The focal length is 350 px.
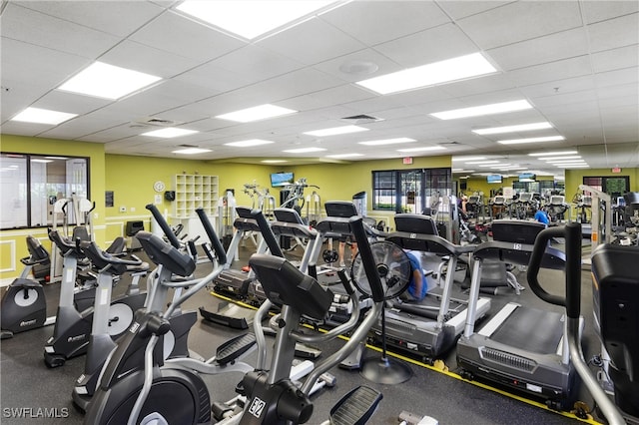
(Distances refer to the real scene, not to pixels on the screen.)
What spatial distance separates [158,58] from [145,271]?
6.20 ft

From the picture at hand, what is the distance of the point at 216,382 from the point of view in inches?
108

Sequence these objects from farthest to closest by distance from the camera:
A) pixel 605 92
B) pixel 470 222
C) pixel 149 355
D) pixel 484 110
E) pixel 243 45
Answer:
1. pixel 470 222
2. pixel 484 110
3. pixel 605 92
4. pixel 243 45
5. pixel 149 355

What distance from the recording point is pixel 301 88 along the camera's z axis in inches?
143

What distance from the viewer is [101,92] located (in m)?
3.69

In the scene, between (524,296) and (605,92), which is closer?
(605,92)

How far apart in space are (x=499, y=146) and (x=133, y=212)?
367 inches

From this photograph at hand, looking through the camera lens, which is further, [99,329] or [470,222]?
[470,222]

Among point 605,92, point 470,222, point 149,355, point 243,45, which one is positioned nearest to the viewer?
point 149,355

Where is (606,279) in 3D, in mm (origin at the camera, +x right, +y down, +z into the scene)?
(561, 132, 674)

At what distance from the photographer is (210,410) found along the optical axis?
7.09 ft

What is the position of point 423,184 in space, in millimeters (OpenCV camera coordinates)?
(3041, -829, 10055)

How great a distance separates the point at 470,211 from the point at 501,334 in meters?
8.24

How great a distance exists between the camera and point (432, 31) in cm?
238

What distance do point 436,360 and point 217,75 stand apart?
3287 millimetres

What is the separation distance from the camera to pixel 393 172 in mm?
10656

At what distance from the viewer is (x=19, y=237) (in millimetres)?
6043

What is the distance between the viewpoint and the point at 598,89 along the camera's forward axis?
3607 millimetres

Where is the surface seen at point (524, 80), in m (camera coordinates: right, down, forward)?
(2.02, -1.30, 3.40)

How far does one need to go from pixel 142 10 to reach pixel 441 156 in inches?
347

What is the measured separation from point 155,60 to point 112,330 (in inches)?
94.6

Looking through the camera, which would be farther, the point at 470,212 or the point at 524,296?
the point at 470,212

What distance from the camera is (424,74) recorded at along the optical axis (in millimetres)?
3270
